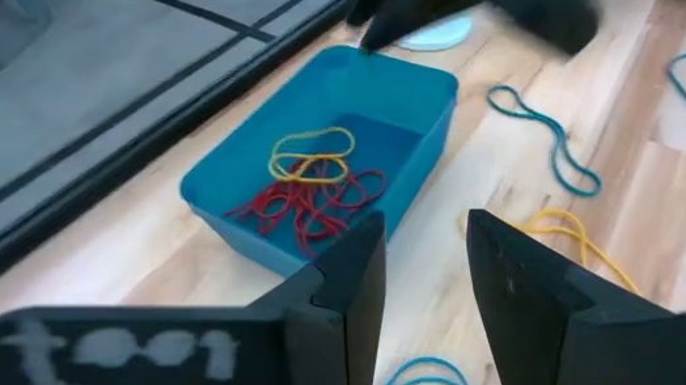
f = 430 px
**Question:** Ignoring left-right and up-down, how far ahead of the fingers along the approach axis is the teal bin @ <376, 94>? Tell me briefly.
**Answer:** About 27.6 centimetres.

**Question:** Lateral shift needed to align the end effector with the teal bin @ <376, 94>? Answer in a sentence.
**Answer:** My estimate is 2.5 centimetres to the left.

